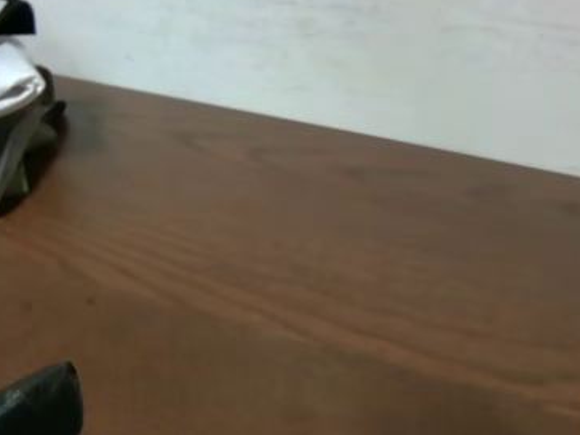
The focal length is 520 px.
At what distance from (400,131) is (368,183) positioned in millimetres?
118

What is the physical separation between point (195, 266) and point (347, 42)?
32.5 cm

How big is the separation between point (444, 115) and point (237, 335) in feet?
1.220

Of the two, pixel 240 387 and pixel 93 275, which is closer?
pixel 240 387

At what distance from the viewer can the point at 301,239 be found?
17.31 inches

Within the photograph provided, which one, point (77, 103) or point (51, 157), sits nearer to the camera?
point (51, 157)

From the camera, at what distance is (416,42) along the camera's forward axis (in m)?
0.554

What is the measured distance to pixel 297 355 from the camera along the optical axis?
330 mm

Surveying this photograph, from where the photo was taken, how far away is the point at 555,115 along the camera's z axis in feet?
1.762

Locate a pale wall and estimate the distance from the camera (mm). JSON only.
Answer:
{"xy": [468, 42], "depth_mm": 534}

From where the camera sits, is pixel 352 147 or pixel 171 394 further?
pixel 352 147

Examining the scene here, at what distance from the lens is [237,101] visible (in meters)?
0.669

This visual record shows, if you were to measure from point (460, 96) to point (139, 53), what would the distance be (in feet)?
1.343

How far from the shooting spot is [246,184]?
20.21 inches

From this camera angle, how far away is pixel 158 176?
1.699ft

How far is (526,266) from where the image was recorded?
0.417 m

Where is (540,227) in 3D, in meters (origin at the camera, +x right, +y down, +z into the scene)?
(0.236, 0.010, 0.468)

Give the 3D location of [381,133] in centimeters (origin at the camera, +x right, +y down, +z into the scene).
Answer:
(11.1, -10.1, 61.9)
